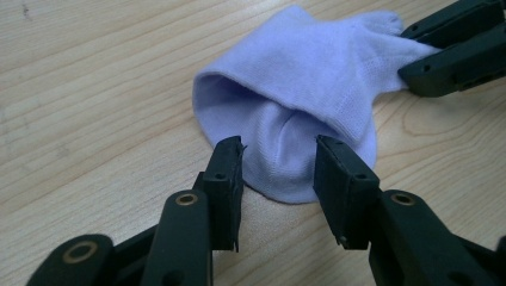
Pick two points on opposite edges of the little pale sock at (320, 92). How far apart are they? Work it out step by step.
True span ≈ 6.9 cm
Edges: (267, 21), (373, 162)
Span in pixels = sqrt((373 - 267)^2 + (162 - 21)^2) = 176 px
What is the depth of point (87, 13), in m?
0.153
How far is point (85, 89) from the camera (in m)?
0.131
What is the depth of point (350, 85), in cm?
9.3
